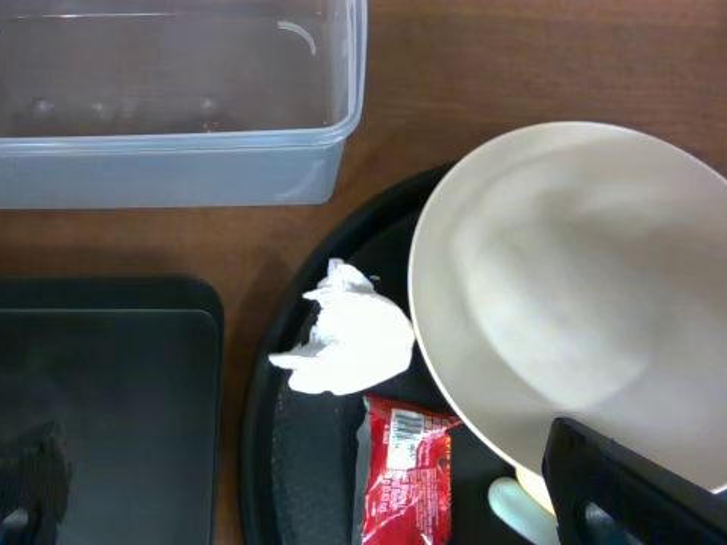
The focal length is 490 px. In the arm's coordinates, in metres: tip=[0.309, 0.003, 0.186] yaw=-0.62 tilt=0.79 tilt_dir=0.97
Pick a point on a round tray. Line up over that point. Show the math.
Round tray: at (297, 459)
Where the gripper would land: (315, 448)
Gap right in the image ≈ -0.010 m
Gap up in the image ≈ -0.006 m
Image right, in the arm's axes = (cos(yaw), sin(yaw)) = (cos(-0.62), sin(-0.62)) = (0.814, -0.581)
Image up, in the arm's axes = (-sin(yaw), cos(yaw)) = (0.581, 0.814)
Move = gap right × image right + gap up × image up = -0.010 × (0.814, -0.581) + (-0.006) × (0.581, 0.814) = (-0.012, 0.001) m
Target = tip + move = (0.309, 0.003) + (-0.012, 0.001) = (0.297, 0.004) m
Length of the move = √((-0.012)² + 0.001²) = 0.012 m
Lined up before the move (within 0.02 m)? 0.012 < 0.02, so yes
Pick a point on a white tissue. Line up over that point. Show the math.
White tissue: at (358, 350)
Where the gripper would land: (315, 448)
Gap right in the image ≈ 0.023 m
Gap up in the image ≈ 0.049 m
Image right, in the arm's axes = (cos(yaw), sin(yaw)) = (cos(-0.62), sin(-0.62)) = (0.814, -0.581)
Image up, in the arm's axes = (-sin(yaw), cos(yaw)) = (0.581, 0.814)
Move = gap right × image right + gap up × image up = 0.023 × (0.814, -0.581) + 0.049 × (0.581, 0.814) = (0.047, 0.027) m
Target = tip + move = (0.309, 0.003) + (0.047, 0.027) = (0.356, 0.030) m
Length of the move = √(0.047² + 0.027²) = 0.054 m
Lined up before the move (within 0.02 m)? 0.054 ≥ 0.02, so no
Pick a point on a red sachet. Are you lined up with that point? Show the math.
Red sachet: at (405, 439)
Where the gripper would land: (315, 448)
Gap right in the image ≈ 0.048 m
Gap up in the image ≈ 0.005 m
Image right, in the arm's axes = (cos(yaw), sin(yaw)) = (cos(-0.62), sin(-0.62)) = (0.814, -0.581)
Image up, in the arm's axes = (-sin(yaw), cos(yaw)) = (0.581, 0.814)
Move = gap right × image right + gap up × image up = 0.048 × (0.814, -0.581) + 0.005 × (0.581, 0.814) = (0.042, -0.024) m
Target = tip + move = (0.309, 0.003) + (0.042, -0.024) = (0.351, -0.021) m
Length of the move = √(0.042² + (-0.024)²) = 0.048 m
Lined up (within 0.02 m)? 0.048 ≥ 0.02, so no
